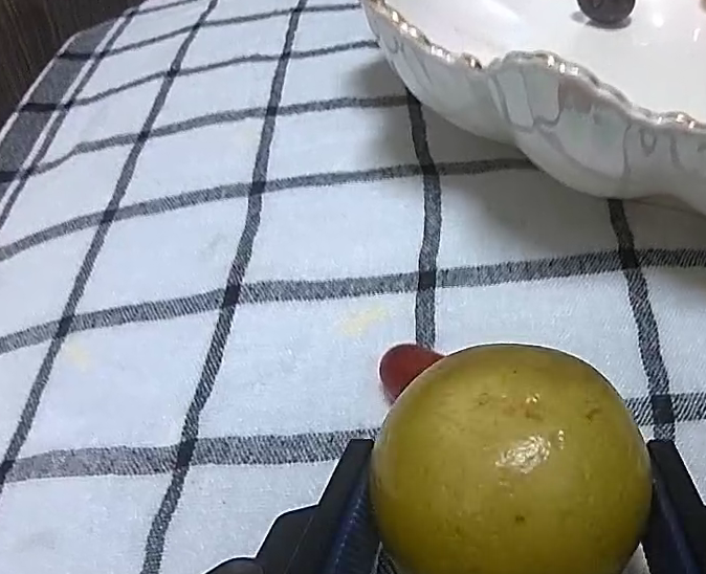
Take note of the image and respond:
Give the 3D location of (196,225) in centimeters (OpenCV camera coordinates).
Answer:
(-5.6, -2.1, 22.5)

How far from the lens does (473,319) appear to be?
17.8cm

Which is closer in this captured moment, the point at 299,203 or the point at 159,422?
the point at 159,422

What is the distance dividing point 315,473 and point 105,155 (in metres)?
0.183

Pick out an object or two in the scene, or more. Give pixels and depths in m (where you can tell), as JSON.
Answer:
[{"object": "big yellow-green fruit", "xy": [512, 485], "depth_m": 0.083}, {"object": "red fruit", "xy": [404, 367]}]

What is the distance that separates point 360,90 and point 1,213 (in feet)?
0.553

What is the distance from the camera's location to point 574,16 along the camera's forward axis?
28.5 cm

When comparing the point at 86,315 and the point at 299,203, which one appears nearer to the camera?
the point at 86,315

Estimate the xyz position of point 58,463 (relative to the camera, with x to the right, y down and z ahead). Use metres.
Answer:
(-0.087, 0.048, 0.166)

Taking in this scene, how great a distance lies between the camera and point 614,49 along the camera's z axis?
260 mm

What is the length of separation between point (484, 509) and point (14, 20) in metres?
0.472

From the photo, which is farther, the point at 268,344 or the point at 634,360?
the point at 268,344

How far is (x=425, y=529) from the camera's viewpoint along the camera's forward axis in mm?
86

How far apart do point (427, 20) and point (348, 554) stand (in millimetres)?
224

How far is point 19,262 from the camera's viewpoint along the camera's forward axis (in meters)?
0.230

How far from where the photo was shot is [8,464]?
0.551 ft

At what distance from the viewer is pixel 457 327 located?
0.177 meters

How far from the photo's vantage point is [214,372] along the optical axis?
179mm
